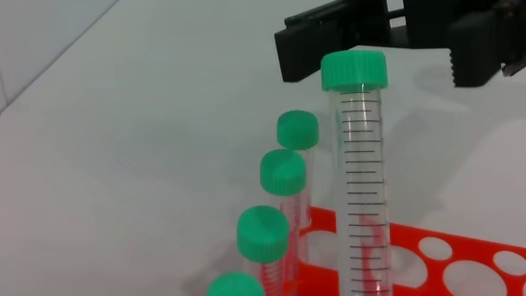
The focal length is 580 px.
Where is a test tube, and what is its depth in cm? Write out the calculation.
Position in the image: (263, 229)
Edge pixels: (238, 250), (287, 250)
Span in pixels = 287 − 238 = 49 px
Actual span ≈ 1.9 cm
Distance = focal length × actual span ÷ span in pixels = 580 × 1.9 ÷ 49 = 22.5 cm
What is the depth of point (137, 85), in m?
0.551
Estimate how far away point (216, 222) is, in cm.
39.5
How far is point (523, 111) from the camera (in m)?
0.505
